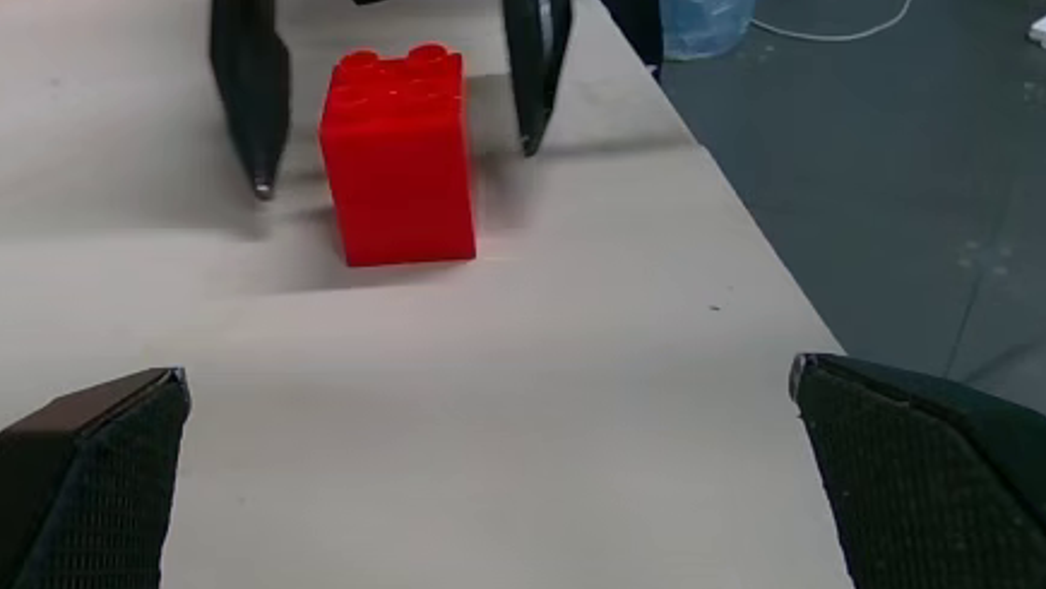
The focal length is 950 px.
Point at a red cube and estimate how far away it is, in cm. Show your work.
Location: (397, 167)
Endpoints: (388, 56), (402, 262)
Apparent size = sqrt((402 - 388)^2 + (262 - 56)^2) = 206 px
Physical size ≈ 4.9 cm
Depth = focal length * physical size / apparent size = 950 * 4.9 / 206 = 22.6 cm
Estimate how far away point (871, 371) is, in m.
0.092
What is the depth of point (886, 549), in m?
0.083
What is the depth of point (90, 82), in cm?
32.5
